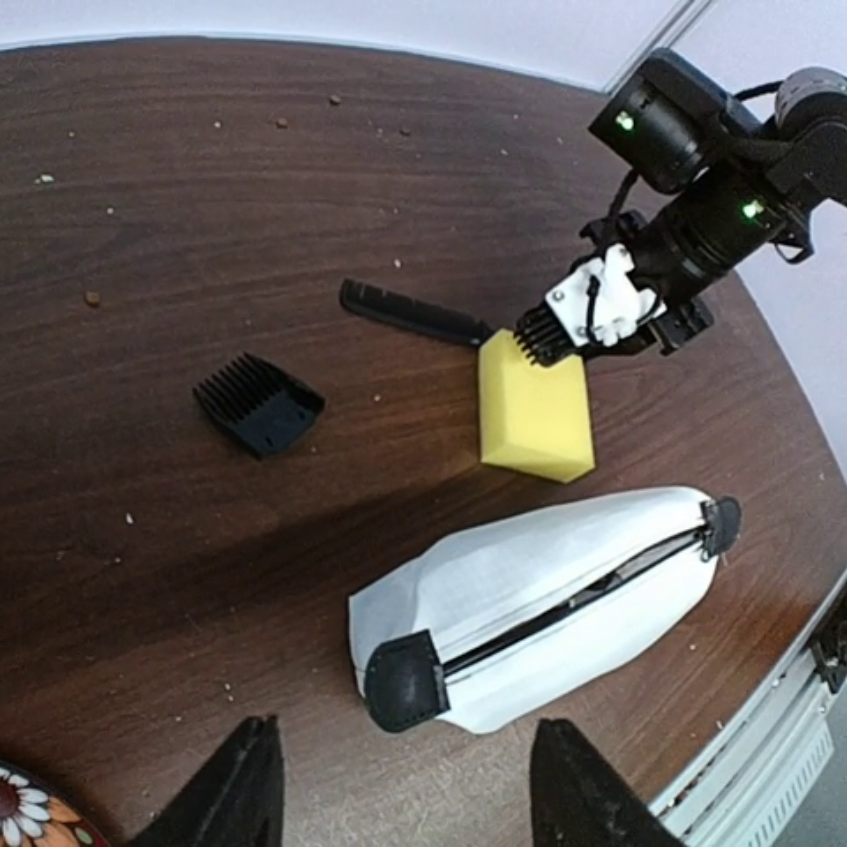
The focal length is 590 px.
Please report the left/right offset of the comb located at (263, 406) from the gripper.
Options: 78 mm to the left | 78 mm to the right
Answer:
78 mm to the left
how far do I still have to push forward to be even with the comb located at (263, 406)
Options: 111 mm | 160 mm | 231 mm | 77 mm
Answer:
231 mm
What's the spacing between the jaw tips and the yellow sponge block located at (533, 406)?
Options: 439 mm | 294 mm | 658 mm | 984 mm
Answer:
294 mm
